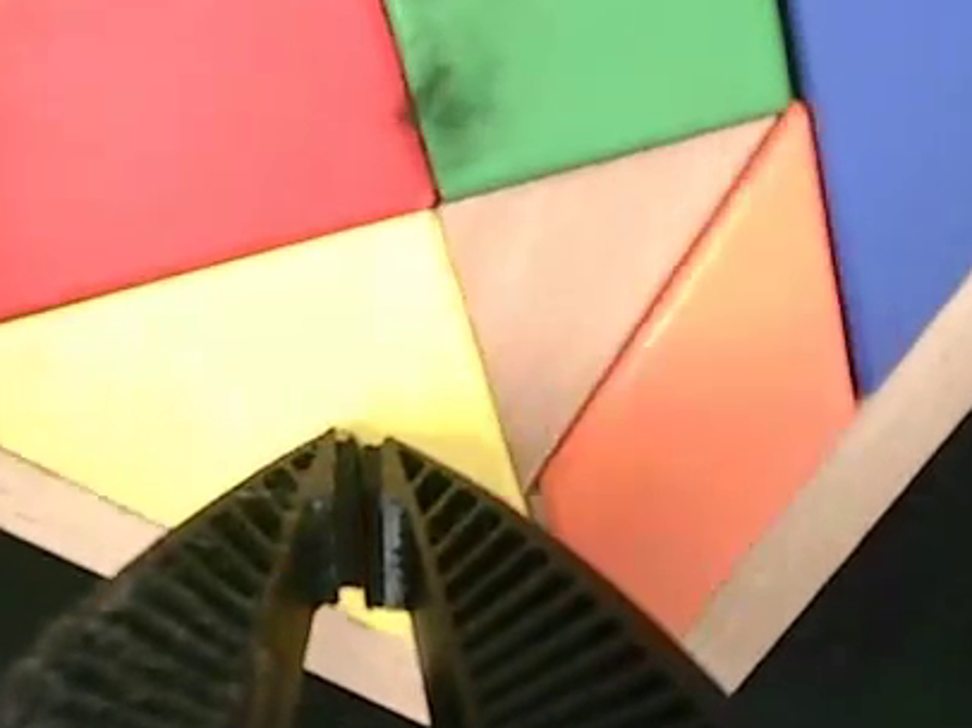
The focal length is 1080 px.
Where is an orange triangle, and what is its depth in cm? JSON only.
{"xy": [731, 389], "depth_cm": 12.6}
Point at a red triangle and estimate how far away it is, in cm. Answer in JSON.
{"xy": [168, 56], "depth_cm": 11.4}
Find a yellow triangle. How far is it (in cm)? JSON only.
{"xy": [228, 369], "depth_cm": 12.7}
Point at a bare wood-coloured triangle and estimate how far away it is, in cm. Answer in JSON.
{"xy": [578, 283], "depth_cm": 12.2}
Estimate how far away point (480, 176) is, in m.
0.116
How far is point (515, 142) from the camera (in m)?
0.115
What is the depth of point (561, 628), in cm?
10.0
